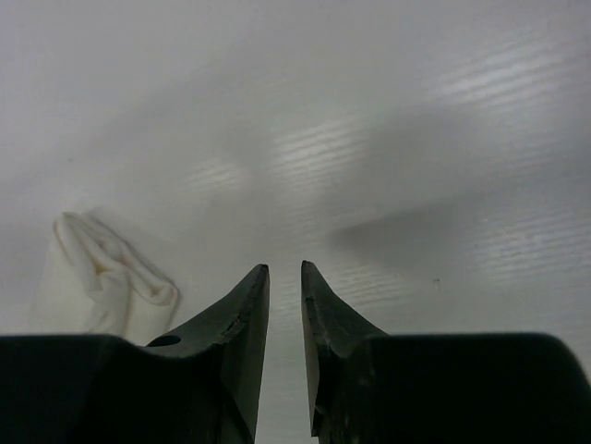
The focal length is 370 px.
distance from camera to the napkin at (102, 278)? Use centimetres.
25.2 cm.
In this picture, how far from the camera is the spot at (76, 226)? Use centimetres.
25.4 cm.
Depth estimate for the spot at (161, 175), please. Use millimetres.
216 mm.
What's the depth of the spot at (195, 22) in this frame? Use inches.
7.3 in.
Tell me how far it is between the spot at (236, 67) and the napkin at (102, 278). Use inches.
6.7 in.
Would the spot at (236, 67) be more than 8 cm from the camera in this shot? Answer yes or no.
Yes.
